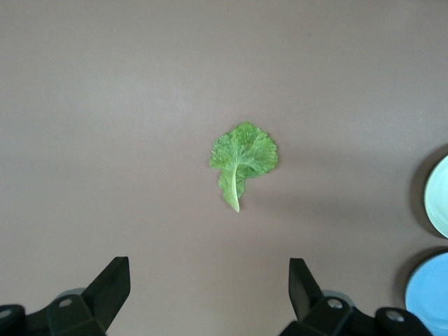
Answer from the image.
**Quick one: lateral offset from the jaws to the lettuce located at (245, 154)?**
Right: 47 mm

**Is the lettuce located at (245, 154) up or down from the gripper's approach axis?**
Up

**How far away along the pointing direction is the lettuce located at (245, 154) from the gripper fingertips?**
378 mm

